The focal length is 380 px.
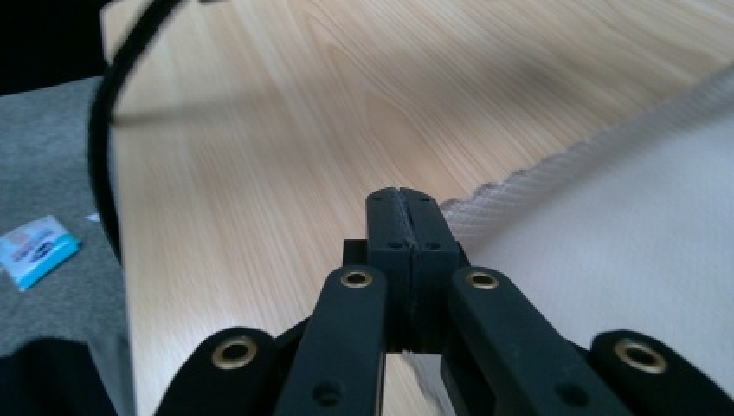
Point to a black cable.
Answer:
(101, 137)

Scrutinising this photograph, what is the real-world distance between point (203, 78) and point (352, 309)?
0.693 feet

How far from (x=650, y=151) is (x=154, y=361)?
0.248m

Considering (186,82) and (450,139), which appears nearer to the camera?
(450,139)

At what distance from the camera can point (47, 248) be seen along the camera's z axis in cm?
84.7

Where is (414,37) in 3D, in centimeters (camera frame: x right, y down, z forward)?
(3.4, -11.9, 26.0)

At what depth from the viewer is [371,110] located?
21.2 cm

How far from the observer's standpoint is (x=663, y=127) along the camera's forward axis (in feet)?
0.683

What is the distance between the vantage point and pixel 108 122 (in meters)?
0.203

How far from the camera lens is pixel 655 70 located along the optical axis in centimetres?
24.1

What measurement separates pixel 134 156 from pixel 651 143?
0.271 m

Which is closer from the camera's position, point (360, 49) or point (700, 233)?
point (700, 233)

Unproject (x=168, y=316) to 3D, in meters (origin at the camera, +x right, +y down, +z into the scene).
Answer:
(-0.074, 0.040, 0.140)

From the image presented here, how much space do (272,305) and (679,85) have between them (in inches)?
10.70

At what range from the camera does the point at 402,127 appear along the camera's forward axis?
0.204 metres

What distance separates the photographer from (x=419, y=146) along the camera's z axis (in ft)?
0.642

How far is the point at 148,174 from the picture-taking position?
0.594ft

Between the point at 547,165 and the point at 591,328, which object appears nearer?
the point at 591,328

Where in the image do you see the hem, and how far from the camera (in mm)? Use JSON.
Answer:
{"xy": [520, 177], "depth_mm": 182}
